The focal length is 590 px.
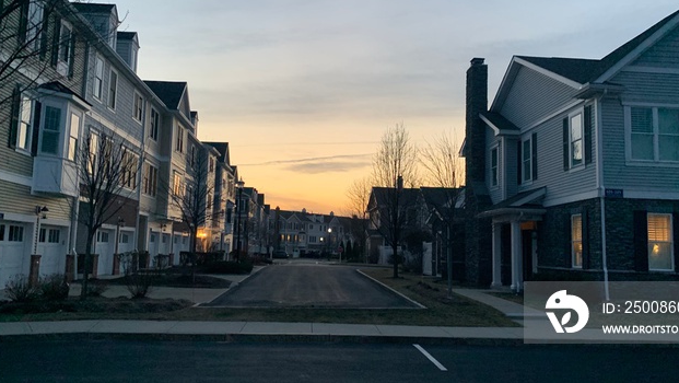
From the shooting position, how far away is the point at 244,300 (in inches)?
762

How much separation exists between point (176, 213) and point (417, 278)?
16163 millimetres

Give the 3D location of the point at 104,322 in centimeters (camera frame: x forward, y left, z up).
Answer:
(1351, 530, -295)

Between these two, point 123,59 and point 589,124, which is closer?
point 589,124

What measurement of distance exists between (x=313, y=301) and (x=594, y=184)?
31.7ft

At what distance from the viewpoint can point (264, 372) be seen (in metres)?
9.16

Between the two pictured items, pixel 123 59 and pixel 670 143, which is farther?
pixel 123 59

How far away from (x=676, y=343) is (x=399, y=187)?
862 inches

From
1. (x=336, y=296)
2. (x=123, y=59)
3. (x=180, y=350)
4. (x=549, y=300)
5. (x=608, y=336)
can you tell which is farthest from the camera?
(x=123, y=59)

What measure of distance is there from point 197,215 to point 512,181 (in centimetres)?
1374

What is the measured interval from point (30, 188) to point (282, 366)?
48.0 ft

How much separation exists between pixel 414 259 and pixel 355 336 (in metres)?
30.9

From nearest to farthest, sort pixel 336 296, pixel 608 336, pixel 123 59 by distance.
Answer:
pixel 608 336 < pixel 336 296 < pixel 123 59

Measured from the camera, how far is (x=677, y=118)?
18.9 metres

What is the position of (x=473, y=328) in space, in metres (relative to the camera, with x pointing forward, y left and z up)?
(14.00, -3.18, -3.25)

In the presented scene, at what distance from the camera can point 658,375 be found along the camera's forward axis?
31.3 feet

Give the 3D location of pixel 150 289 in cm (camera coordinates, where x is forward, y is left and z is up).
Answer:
(2118, 670, -347)

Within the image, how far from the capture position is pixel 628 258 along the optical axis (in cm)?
1810

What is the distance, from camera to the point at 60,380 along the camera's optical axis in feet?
27.4

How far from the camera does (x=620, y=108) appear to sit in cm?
1874

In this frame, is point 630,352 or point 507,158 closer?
point 630,352

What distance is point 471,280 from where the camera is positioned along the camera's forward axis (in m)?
26.3

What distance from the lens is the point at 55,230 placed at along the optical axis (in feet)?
74.7
